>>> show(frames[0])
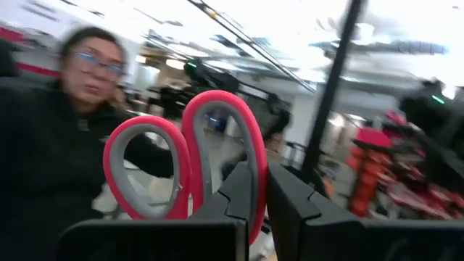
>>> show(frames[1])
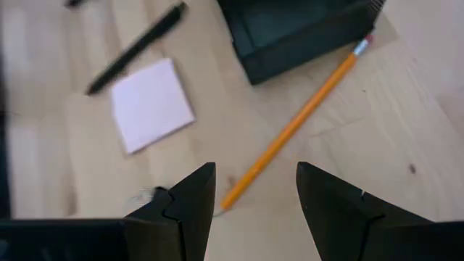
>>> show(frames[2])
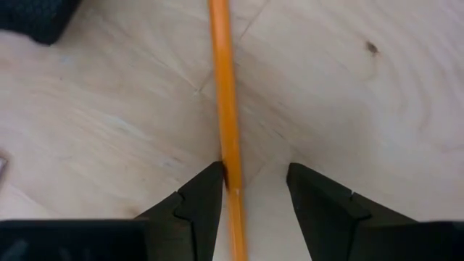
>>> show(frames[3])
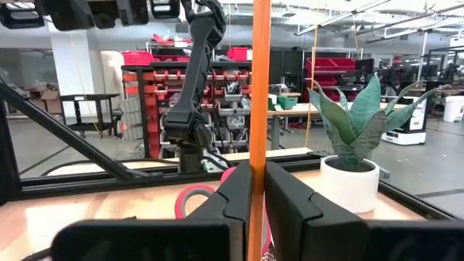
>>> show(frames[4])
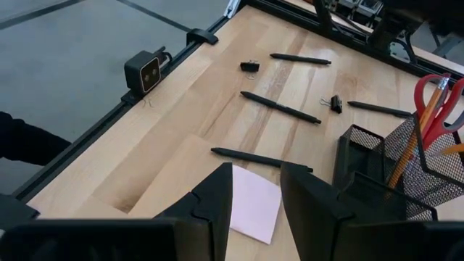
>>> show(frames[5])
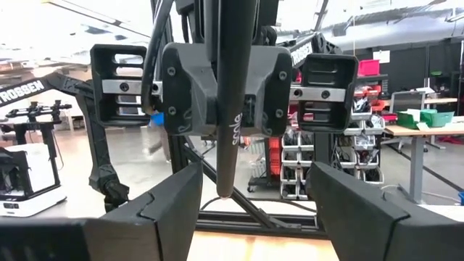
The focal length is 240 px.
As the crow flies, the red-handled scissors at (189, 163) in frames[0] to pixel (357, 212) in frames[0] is 2.66 m.
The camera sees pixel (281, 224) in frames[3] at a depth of 0.07 m.
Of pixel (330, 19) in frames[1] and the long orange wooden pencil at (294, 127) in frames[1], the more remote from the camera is the long orange wooden pencil at (294, 127) in frames[1].
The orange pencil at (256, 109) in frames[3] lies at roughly 0.10 m from the camera.
